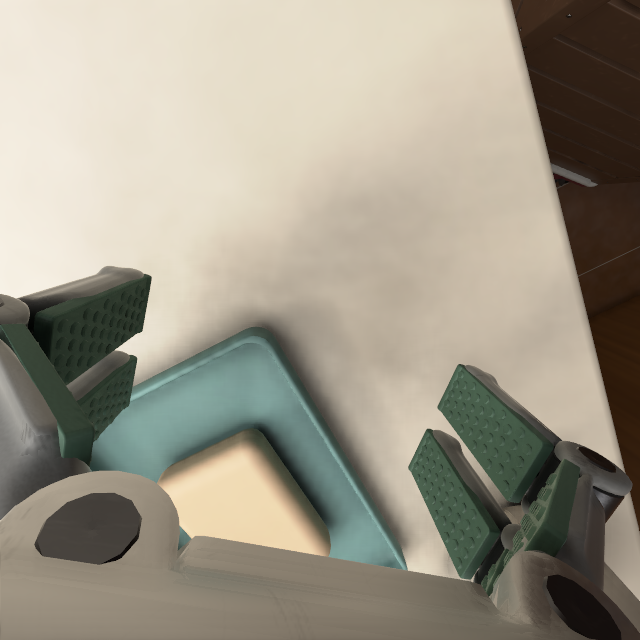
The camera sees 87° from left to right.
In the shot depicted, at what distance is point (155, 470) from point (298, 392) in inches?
3.80

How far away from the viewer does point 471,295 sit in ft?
0.55

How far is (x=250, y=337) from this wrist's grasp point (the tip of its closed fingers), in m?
0.03

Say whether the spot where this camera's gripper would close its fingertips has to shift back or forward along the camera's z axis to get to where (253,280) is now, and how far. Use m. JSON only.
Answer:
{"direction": "forward", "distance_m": 0.031}

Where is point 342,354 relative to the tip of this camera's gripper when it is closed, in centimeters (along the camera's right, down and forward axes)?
(2.0, -0.6, 4.6)

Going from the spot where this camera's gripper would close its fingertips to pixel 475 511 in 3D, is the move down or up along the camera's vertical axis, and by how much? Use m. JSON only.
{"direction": "down", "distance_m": 0.033}

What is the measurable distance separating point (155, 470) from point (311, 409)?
96 millimetres

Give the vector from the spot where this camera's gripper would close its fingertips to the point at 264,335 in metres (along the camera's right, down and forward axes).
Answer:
(-0.016, -0.017, 0.026)

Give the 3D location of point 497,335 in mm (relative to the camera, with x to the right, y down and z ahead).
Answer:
(92, 8, 176)

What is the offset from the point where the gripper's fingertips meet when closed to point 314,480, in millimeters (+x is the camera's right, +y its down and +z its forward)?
(6, 68, 67)

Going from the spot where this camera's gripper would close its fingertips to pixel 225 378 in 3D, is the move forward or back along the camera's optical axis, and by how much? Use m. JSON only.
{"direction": "forward", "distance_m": 0.043}

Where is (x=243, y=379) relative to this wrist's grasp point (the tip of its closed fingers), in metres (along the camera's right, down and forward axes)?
(-0.030, 0.006, 0.044)

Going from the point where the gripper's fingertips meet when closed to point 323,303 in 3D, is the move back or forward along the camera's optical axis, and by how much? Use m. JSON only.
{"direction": "forward", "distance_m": 0.037}

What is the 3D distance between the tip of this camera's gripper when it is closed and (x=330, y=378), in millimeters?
53

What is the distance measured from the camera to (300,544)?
6.99 inches

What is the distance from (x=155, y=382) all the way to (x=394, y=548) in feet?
0.53

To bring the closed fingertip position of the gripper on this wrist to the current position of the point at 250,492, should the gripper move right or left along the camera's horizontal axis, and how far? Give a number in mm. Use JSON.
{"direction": "left", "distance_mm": 25}

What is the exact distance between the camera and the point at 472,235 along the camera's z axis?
158 millimetres

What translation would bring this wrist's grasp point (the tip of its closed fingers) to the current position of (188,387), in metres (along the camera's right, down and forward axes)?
(-0.057, 0.010, 0.043)

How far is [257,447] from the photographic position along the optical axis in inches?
6.40
